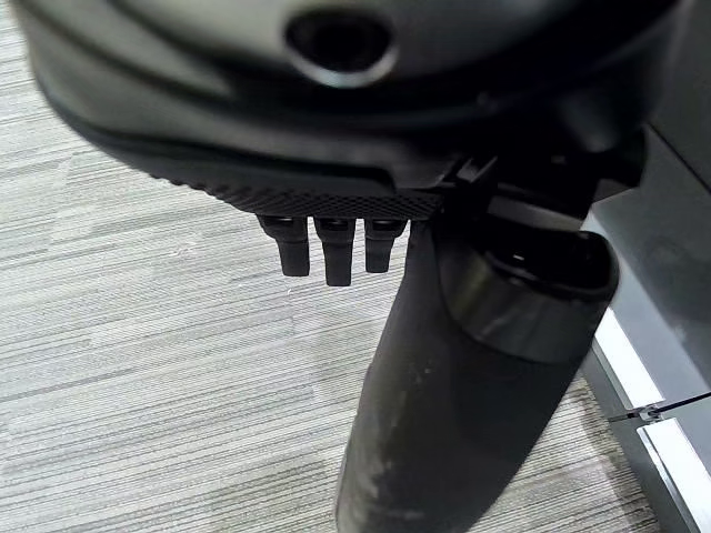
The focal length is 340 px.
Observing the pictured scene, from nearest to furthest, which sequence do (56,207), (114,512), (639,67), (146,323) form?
(639,67)
(114,512)
(146,323)
(56,207)

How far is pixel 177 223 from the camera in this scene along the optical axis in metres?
0.696

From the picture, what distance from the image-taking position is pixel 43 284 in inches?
25.22

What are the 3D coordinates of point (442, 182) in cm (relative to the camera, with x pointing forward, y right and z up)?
(6.2, 1.3, 1.8)

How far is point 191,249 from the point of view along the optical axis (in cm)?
66.9

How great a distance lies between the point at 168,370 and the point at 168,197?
0.374 meters

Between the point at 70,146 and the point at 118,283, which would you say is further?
the point at 70,146

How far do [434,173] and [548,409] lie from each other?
0.047 meters

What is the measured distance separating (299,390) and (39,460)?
40.0 cm

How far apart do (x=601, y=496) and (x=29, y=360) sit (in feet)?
3.113

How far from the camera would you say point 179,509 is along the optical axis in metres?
0.491

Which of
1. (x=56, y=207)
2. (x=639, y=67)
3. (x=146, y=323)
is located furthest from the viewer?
(x=56, y=207)

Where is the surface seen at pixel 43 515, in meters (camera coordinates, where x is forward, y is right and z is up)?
(0.482, -0.473, -0.339)

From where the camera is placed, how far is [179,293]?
2.060ft

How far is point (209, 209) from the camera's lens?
709 mm

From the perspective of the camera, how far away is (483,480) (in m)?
0.067

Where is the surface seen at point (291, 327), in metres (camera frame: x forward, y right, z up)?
(0.601, -0.141, -0.082)

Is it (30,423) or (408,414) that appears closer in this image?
(408,414)

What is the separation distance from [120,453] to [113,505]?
6.9 cm

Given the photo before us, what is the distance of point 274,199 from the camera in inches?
2.93

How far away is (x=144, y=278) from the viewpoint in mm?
644

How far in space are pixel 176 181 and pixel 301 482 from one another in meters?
0.548

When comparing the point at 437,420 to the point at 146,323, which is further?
the point at 146,323
